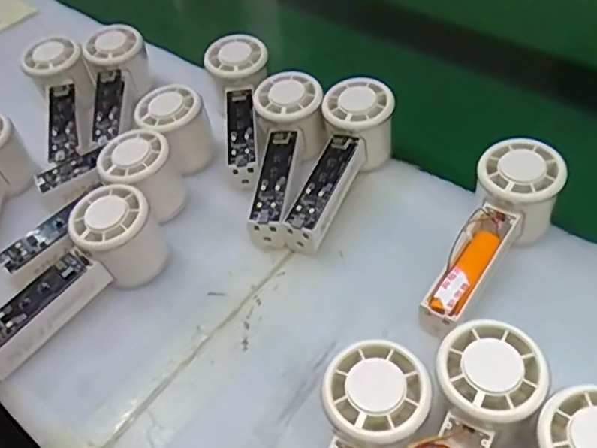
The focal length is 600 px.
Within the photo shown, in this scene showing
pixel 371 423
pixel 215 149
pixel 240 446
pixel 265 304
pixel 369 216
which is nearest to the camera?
pixel 371 423

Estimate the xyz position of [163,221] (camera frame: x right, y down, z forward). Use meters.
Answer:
(-0.110, -0.002, 0.485)

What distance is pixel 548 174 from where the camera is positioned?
411mm

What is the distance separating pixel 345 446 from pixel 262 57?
14.17 inches

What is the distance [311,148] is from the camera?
515 millimetres

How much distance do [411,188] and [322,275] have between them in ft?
0.357

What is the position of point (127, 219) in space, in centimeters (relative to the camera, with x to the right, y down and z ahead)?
(-11.9, -0.3, 41.5)

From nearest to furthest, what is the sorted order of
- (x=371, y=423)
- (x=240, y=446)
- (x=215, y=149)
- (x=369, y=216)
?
(x=371, y=423) < (x=240, y=446) < (x=369, y=216) < (x=215, y=149)

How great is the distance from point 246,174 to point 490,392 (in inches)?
10.57

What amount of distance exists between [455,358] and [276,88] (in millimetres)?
280

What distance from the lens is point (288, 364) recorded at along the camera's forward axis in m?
0.397

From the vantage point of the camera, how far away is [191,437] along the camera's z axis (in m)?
0.367

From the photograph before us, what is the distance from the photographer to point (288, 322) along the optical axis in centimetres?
41.9

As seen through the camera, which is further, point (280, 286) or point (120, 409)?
point (280, 286)

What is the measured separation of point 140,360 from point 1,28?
55.0 cm

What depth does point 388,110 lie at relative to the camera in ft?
1.562

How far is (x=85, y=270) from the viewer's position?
416 millimetres

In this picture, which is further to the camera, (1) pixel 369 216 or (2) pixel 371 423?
(1) pixel 369 216

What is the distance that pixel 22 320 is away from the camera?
0.395m

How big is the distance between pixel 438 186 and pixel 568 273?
11.9cm

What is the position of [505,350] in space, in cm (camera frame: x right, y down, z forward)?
(11.1, 6.8, 32.0)

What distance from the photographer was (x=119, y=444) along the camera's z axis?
0.370m

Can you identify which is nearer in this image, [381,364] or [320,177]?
[381,364]
